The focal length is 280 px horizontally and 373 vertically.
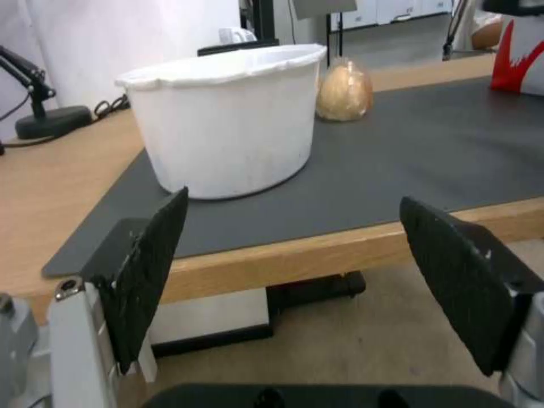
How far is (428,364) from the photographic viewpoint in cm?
100.2

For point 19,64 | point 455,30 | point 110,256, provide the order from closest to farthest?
point 110,256
point 19,64
point 455,30

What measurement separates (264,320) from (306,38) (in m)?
2.526

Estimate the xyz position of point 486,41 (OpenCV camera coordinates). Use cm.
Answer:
(136.9, -78.0, 173.5)

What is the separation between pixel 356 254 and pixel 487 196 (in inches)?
5.29

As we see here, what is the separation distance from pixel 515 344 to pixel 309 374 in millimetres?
1045

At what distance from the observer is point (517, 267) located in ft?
0.252

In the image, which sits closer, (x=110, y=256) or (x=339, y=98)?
(x=110, y=256)

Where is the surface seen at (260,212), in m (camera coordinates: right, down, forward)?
(-0.011, 0.005, 0.272)

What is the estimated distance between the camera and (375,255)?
0.792ft

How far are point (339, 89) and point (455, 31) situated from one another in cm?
216.3

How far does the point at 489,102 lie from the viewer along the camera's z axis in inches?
18.03

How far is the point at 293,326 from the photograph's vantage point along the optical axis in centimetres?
117.6

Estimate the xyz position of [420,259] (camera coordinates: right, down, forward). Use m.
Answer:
(0.060, 0.016, 0.111)

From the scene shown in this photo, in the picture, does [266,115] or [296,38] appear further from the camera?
[296,38]

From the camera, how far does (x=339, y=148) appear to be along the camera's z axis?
37.2 cm

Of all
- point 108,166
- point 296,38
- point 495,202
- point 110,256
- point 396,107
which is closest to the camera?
point 110,256

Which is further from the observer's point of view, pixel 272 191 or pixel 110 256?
pixel 272 191

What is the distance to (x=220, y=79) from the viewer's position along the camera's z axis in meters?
0.227

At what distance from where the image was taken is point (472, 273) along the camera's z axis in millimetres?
83

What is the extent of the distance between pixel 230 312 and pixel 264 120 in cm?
93.5

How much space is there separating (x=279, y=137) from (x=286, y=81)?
43mm

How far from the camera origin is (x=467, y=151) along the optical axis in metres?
0.327
